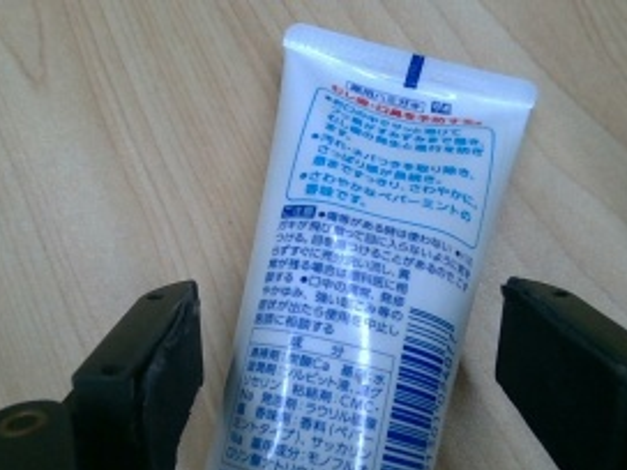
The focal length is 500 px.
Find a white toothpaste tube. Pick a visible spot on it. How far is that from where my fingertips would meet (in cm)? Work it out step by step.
Where the fingertips would meet: pixel (347, 305), depth ~ 11.2 cm
White toothpaste tube: pixel (402, 123), depth ~ 10.9 cm
Ahead = object depth - fingertip depth = 10.9 - 11.2 = -0.3 cm
Right of the fingertips ~ 1.2 cm
Down from the fingertips ~ -4.0 cm
Straight-line distance = sqrt(ahead**2 + right**2 + down**2) = sqrt((-0.3)**2 + 1.2**2 + (-4.0)**2) = 4.2 cm
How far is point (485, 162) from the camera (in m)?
0.108
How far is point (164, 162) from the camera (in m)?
0.125
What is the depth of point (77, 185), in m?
0.124
